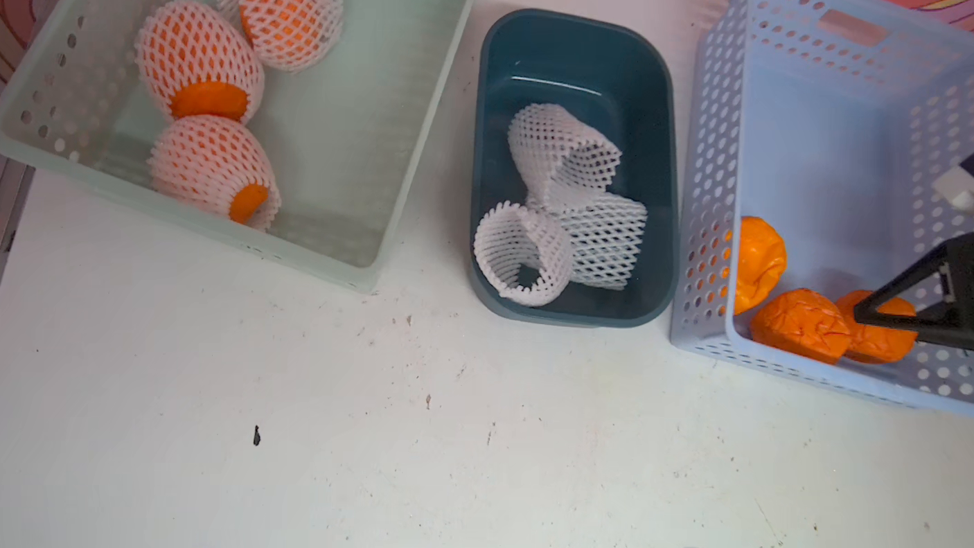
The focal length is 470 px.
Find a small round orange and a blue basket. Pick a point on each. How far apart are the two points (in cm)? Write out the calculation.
Small round orange: at (763, 259), depth: about 38.1 cm
Blue basket: at (842, 94), depth: about 49.4 cm
Gap in the image plane: about 24.1 cm
Depth gap = 49.4 - 38.1 = 11.3 cm
Straight-line distance = sqrt(gap in the image plane^2 + depth gap^2) = sqrt(24.1^2 + 11.3^2) = 26.6 cm
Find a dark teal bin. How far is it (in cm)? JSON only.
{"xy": [574, 62], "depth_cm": 42.1}
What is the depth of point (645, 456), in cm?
38.7
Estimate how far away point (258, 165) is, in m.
0.317
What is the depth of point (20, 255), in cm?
34.6
